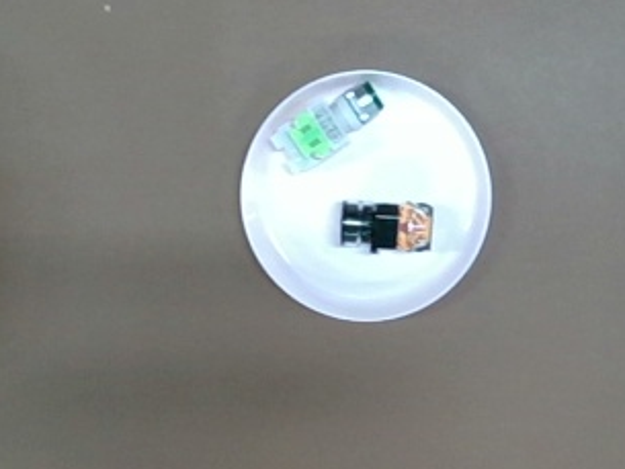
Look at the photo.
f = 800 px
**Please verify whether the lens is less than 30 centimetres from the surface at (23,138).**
no

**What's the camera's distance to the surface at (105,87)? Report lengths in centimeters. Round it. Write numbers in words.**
sixty-two centimetres

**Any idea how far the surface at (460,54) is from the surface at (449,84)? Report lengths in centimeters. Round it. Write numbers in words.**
two centimetres

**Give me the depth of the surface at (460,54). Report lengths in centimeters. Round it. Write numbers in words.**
fifty-nine centimetres

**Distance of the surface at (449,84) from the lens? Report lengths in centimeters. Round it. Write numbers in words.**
fifty-nine centimetres

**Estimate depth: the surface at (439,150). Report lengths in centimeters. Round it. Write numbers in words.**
fifty-nine centimetres

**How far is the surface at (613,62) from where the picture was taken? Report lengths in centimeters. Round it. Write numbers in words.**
fifty-seven centimetres

